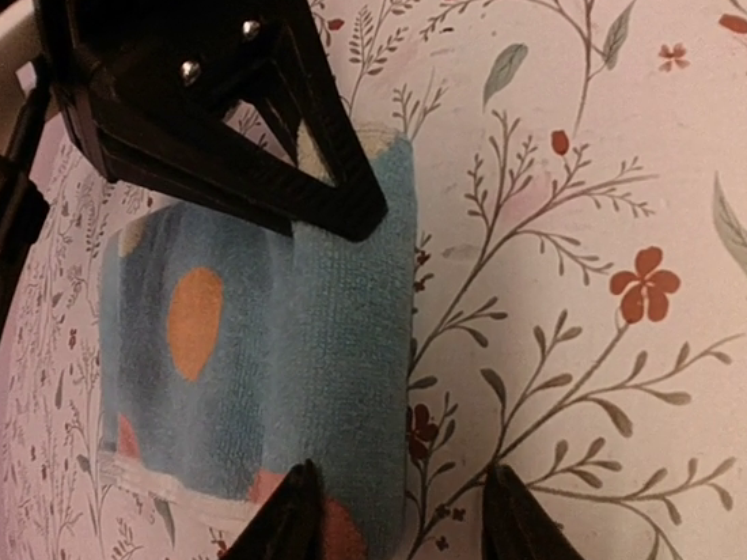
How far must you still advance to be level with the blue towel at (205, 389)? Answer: It's 5.4 cm.
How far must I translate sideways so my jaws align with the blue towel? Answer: About 7.1 cm to the left, I think.
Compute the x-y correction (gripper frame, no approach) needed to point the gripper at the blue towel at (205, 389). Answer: You'd move 7.1 cm to the left and 2.4 cm down.
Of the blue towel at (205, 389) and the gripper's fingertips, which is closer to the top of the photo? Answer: The blue towel at (205, 389) is nearer the top of the photo than the gripper's fingertips.
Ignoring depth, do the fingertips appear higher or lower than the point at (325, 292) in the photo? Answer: The fingertips are lower in the photo.
